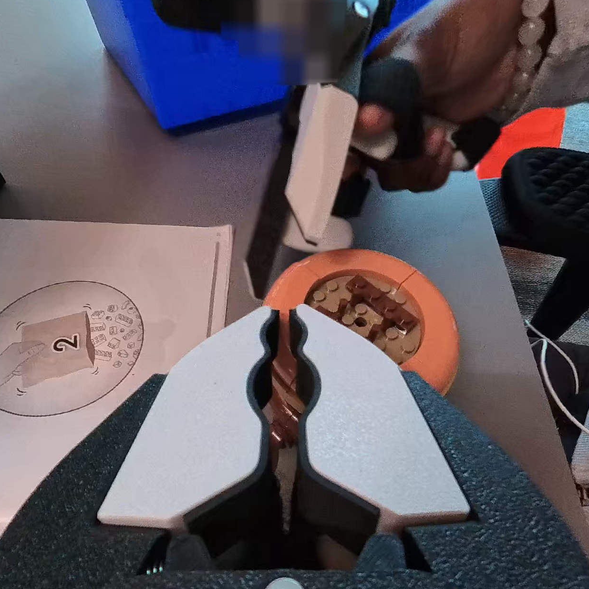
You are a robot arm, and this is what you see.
what is distance between the paper instruction booklet seen at (50, 325) and the surface at (517, 13)
(a) 0.287m
(b) 0.435m
(c) 0.190m
(d) 0.660m
Answer:
a
From this vantage point, how far off is the lego pot seen at (364, 315)?
(a) 0.265m
(b) 0.117m
(c) 0.176m
(d) 0.399m
Answer:
c
Which has the lower depth value, the blue plastic bin seen at (183, 67) or the paper instruction booklet seen at (50, 325)?
(a) the paper instruction booklet
(b) the blue plastic bin
Answer:
a
In terms of distance to the camera, which is greater: the surface at (478, 303) or the grey counter seen at (35, 77)?
(a) the grey counter seen at (35, 77)
(b) the surface at (478, 303)
Answer:
a
How far off is the surface at (156, 347) from whoever took this picture?
(a) 0.216m
(b) 0.153m
(c) 0.108m
(d) 0.077m
Answer:
a
Pick the nearer of the surface at (510, 173) and the surface at (517, 13).
(a) the surface at (510, 173)
(b) the surface at (517, 13)
Answer:
b
I'd like the distance from the camera to the surface at (193, 449).
(a) 0.072m
(b) 0.018m
(c) 0.144m
(d) 0.036m
Answer:
a
camera to the surface at (509, 540) distance pls
(a) 0.097m
(b) 0.057m
Answer:
b
